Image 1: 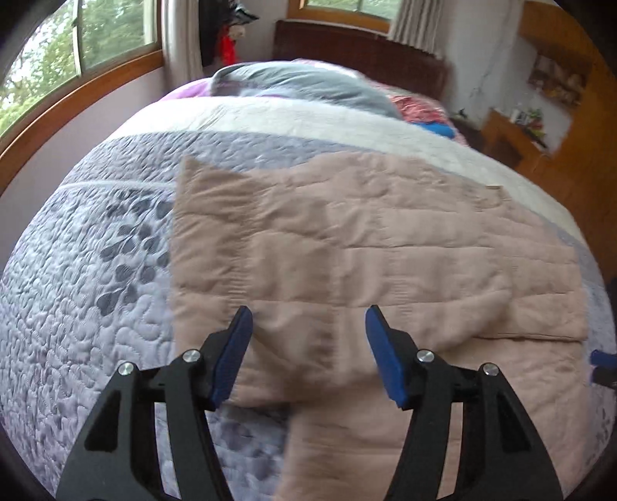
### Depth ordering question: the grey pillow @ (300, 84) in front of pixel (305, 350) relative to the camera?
no

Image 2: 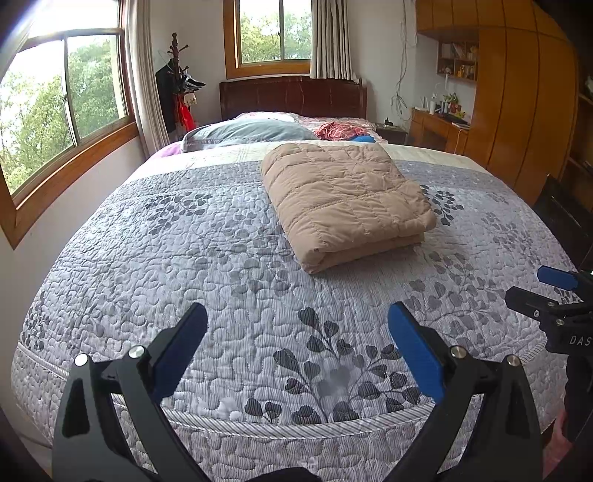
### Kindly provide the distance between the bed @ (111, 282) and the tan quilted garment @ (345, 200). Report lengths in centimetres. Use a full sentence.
The real-world distance between the bed @ (111, 282) and the tan quilted garment @ (345, 200) is approximately 41.2 centimeters.

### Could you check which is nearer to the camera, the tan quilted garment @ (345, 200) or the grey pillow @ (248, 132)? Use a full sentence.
Between the tan quilted garment @ (345, 200) and the grey pillow @ (248, 132), the one that comes first in depth is the tan quilted garment.

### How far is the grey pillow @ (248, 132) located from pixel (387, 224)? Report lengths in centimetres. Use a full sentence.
Measured point to point, the grey pillow @ (248, 132) and pixel (387, 224) are 94.7 centimeters apart.

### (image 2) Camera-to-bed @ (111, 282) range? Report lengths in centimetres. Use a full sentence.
From the lens, the bed @ (111, 282) is about 29.3 centimeters away.

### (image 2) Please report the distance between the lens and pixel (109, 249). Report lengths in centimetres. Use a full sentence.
The depth of pixel (109, 249) is 35.4 centimeters.

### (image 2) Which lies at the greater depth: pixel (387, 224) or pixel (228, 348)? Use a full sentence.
Of pixel (387, 224) and pixel (228, 348), the one farther from the camera is pixel (387, 224).

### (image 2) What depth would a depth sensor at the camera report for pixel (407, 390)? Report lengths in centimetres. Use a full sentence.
The camera sees pixel (407, 390) at a depth of 18.9 centimeters.

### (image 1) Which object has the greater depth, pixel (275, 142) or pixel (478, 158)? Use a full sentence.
Of pixel (275, 142) and pixel (478, 158), the one sitting further away is pixel (478, 158).

